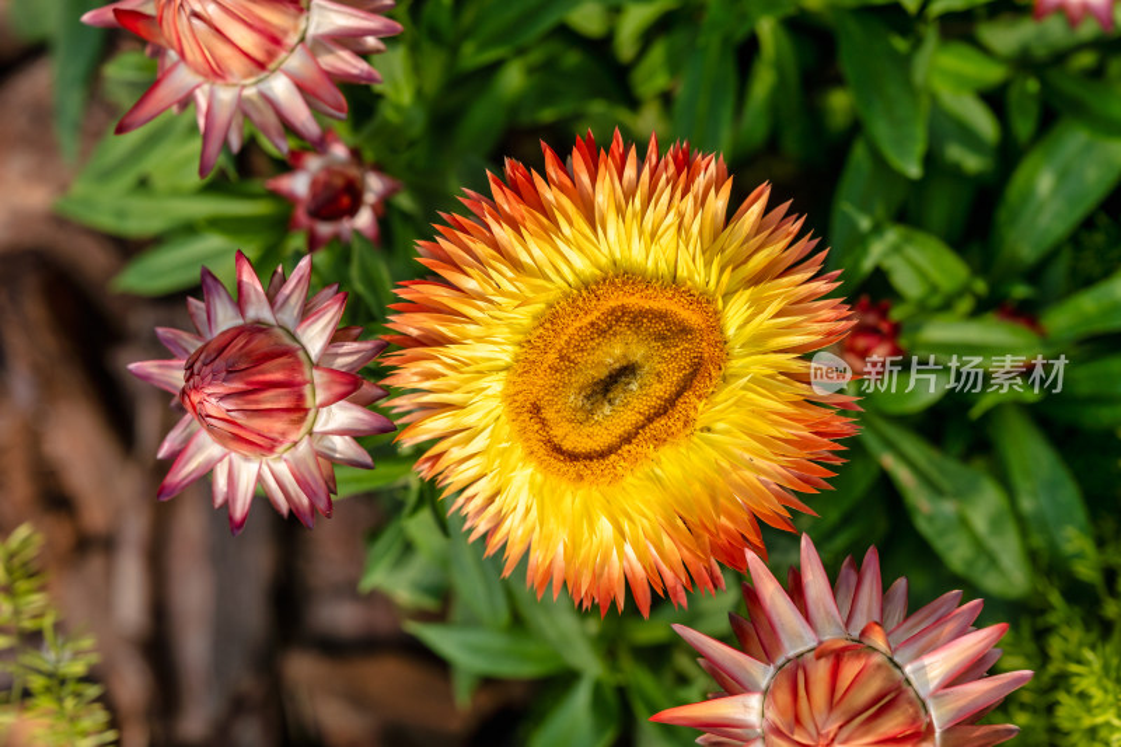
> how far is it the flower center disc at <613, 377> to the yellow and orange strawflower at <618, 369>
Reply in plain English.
Somewhere around 0.001 meters.
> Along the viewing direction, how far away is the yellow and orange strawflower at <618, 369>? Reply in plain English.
It's about 0.145 meters away.
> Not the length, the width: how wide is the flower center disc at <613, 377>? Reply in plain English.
Approximately 0.026 meters.
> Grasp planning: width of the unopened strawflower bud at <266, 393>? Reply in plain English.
roughly 0.028 meters
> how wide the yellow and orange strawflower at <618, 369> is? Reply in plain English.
Best guess: 0.049 meters.
